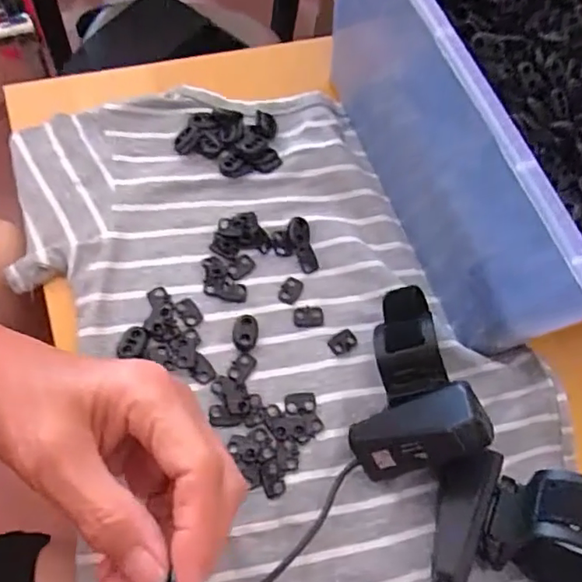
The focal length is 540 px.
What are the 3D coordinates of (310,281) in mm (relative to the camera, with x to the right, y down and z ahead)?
(12, -6, 347)

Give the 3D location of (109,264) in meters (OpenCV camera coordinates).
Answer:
(-0.110, -0.016, 0.331)

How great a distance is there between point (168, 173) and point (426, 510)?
0.262 metres

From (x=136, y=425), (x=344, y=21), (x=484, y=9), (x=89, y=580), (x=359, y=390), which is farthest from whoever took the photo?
(x=344, y=21)

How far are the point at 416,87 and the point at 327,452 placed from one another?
25.1cm

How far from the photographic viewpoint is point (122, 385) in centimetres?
21.2

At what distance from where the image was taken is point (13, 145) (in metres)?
0.361

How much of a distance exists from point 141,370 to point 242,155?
201 mm

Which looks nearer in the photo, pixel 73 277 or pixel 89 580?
pixel 89 580

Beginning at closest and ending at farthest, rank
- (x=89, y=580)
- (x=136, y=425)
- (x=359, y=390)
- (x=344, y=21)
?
(x=136, y=425), (x=89, y=580), (x=359, y=390), (x=344, y=21)

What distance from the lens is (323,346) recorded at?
32.9 cm

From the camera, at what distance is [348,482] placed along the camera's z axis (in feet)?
0.975

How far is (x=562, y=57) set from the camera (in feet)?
1.234

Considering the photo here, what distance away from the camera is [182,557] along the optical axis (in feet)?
0.625

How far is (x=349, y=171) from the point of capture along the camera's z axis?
0.375 metres

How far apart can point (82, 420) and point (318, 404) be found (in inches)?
5.68

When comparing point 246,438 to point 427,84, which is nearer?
point 246,438

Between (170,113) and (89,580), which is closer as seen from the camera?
(89,580)

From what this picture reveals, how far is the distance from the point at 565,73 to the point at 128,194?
12.11 inches

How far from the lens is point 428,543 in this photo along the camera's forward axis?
0.291 m

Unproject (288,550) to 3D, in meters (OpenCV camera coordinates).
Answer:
(-0.001, 0.133, 0.280)

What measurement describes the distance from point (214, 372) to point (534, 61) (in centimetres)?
29.8

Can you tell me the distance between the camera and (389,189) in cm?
38.8
